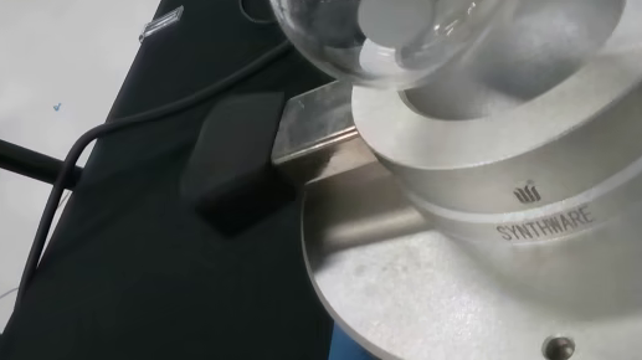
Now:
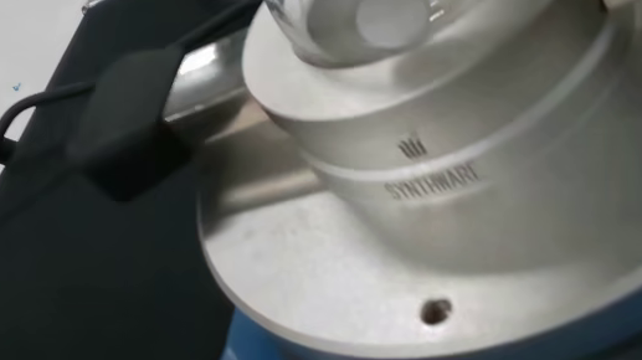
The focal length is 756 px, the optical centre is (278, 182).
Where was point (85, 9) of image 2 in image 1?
[142, 38]
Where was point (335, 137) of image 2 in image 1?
[448, 182]
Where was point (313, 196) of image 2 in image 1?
[420, 235]
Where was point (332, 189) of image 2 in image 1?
[439, 228]
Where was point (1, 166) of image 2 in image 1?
[69, 192]
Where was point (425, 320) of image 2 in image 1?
[547, 357]
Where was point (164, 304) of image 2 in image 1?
[242, 328]
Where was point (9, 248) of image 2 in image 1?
[83, 272]
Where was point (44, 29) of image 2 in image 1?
[82, 49]
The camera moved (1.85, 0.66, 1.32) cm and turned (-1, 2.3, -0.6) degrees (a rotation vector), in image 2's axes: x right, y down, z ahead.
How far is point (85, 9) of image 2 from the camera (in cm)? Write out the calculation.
Same point in image 1: (142, 38)
Lens distortion: small
Without the rotation = (142, 38) rotated by (1, -2.3, 0.6) degrees = (111, 21)
Shift in x = 111 − 85 = 26 px
Pixels from centre = 111 − 278 = -167 px
Depth = (focal length × move right − pixels from centre × move ahead) / shift = (756 × 1.85 − (-167) × 1.32) / 26 = (1398.6 − (-220.44)) / 26 = 1619.04 / 26 = 62.3 cm
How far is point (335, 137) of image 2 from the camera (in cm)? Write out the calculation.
Same point in image 1: (448, 182)
Lens distortion: small
Without the rotation = (448, 182) rotated by (1, -2.3, 0.6) degrees = (416, 170)
Shift in x = 416 − 335 = 81 px
Pixels from centre = 416 − 278 = 138 px
Depth = (focal length × move right − pixels from centre × move ahead) / shift = (756 × 1.85 − 138 × 1.32) / 81 = (1398.6 − 182.16) / 81 = 1216.44 / 81 = 15.0 cm
